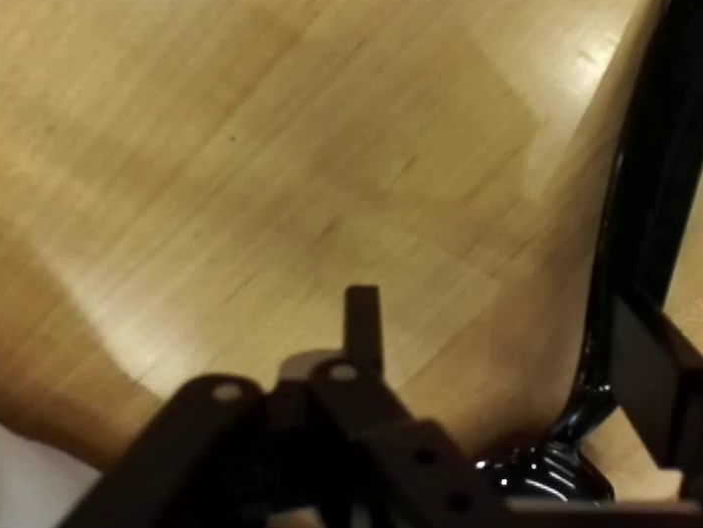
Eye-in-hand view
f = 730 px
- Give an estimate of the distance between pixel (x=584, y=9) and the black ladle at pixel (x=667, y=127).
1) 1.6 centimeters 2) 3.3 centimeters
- 2) 3.3 centimeters
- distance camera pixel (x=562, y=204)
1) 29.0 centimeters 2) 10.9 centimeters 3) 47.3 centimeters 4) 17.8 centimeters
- 4) 17.8 centimeters
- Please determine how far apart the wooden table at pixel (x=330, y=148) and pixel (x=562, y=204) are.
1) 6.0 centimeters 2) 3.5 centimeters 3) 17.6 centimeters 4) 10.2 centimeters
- 1) 6.0 centimeters
